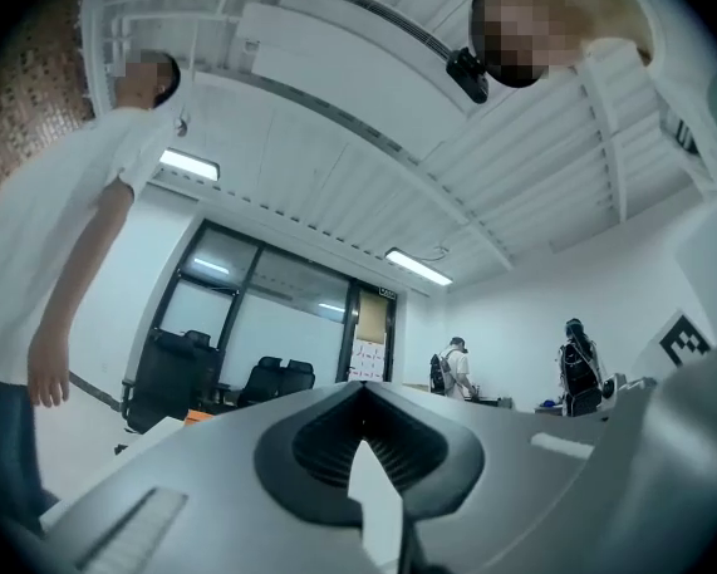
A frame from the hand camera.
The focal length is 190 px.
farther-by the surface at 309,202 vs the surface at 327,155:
2.1 ft
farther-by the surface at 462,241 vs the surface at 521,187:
3.3 ft
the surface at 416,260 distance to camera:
7.7 ft
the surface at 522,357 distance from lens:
6.8 ft
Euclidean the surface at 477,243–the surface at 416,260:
3.4 ft
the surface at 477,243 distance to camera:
8.0 ft
